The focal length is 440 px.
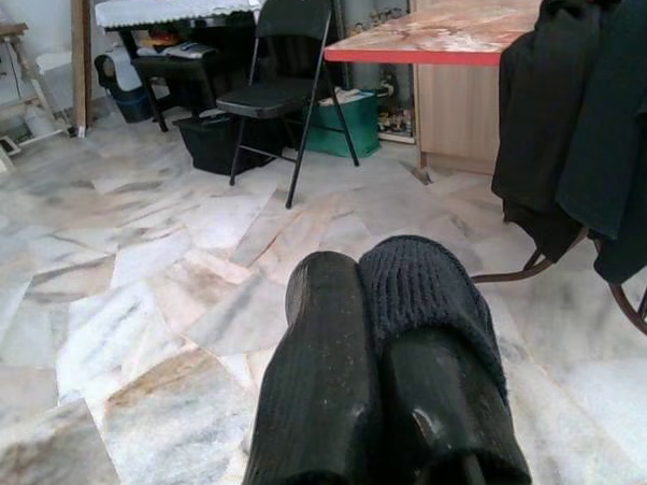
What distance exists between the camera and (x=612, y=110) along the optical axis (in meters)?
0.464

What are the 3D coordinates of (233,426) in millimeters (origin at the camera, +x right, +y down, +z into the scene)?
(-201, 412, 978)

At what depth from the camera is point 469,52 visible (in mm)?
620

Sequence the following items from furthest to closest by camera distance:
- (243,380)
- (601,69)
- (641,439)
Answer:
(243,380) > (641,439) > (601,69)

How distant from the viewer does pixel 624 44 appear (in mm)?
442

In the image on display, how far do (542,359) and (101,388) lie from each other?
1087 mm

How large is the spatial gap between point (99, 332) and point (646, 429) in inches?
54.15

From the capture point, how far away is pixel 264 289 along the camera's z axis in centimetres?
133.7

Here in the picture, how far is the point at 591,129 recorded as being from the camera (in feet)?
1.587

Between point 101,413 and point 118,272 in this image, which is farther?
point 118,272

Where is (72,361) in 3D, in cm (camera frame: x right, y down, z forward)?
(-69.7, 33.2, 121.9)

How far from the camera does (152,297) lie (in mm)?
1394

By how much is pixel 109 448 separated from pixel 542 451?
92.1 cm

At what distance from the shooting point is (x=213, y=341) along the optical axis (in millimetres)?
1200

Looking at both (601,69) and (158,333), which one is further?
(158,333)

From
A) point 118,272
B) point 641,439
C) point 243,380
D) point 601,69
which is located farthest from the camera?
point 118,272

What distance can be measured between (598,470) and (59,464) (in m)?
1.107

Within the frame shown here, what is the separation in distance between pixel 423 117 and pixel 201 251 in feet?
3.147

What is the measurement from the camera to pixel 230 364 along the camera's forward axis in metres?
1.124

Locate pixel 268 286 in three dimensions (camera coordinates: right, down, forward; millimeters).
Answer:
(-169, 136, 1349)

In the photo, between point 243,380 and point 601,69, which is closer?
point 601,69

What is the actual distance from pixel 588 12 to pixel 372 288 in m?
0.612

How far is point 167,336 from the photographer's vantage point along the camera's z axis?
48.95 inches
